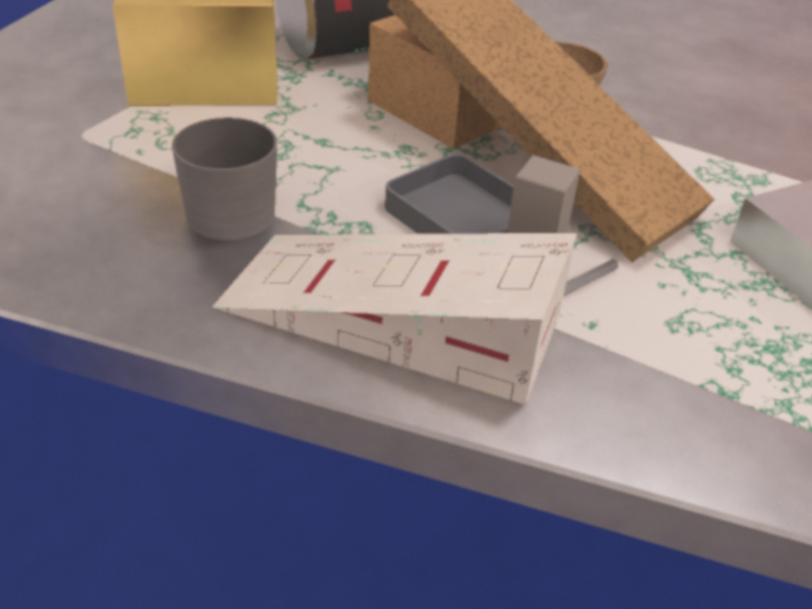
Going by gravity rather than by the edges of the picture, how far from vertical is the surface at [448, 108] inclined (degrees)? 0
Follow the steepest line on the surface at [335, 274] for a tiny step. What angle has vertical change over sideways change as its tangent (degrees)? 18
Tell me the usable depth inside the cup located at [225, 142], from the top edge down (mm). 41
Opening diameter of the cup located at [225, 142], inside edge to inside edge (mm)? 50
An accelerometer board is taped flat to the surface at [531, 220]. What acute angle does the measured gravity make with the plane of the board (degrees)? 0
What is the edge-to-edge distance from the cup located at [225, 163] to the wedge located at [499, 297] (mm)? 7
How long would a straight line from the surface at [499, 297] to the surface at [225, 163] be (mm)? 194
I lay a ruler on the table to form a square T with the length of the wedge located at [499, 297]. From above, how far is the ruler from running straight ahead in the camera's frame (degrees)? 21
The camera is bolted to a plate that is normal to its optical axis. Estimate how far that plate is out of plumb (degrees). 41
